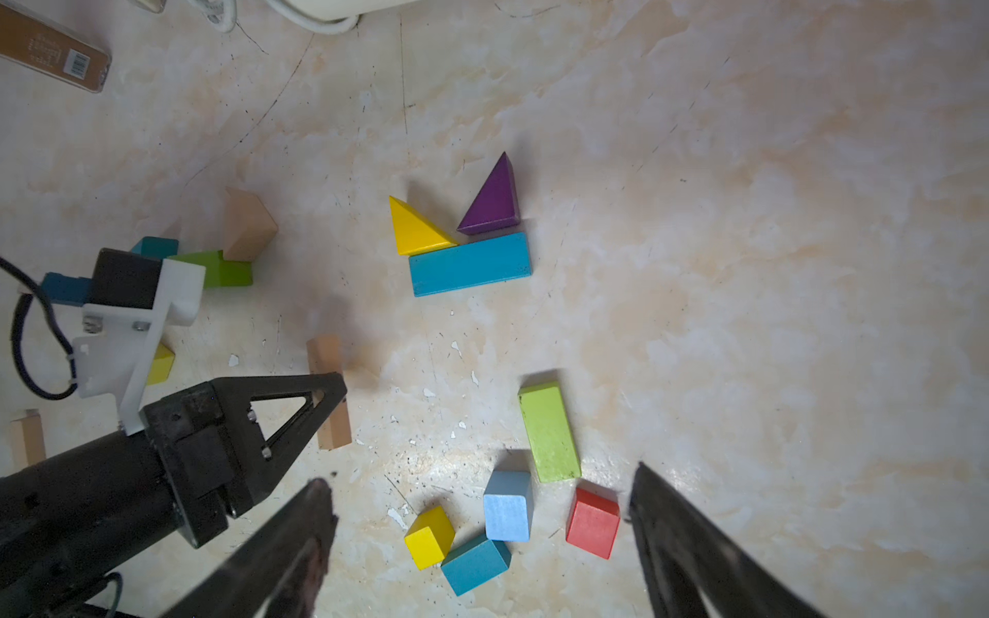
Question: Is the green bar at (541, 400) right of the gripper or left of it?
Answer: right

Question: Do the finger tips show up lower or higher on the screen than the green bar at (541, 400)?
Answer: lower

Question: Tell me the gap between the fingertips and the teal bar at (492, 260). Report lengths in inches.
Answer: approx. 6.8 in

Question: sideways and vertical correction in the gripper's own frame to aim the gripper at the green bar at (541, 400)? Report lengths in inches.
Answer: right: 1.5 in, then down: 3.2 in

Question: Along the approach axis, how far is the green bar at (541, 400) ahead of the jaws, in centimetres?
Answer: approx. 12.8 cm

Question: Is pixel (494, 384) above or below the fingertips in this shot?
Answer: above

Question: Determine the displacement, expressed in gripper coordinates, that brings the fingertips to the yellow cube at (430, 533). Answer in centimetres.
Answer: left: 4.1 cm, then down: 17.3 cm, then forward: 9.6 cm

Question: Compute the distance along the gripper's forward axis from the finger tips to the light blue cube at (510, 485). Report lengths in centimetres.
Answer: approx. 10.4 cm

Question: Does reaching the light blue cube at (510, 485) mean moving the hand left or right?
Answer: right

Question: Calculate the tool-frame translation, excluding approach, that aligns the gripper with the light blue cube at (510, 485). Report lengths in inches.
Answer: right: 0.7 in, then down: 5.3 in

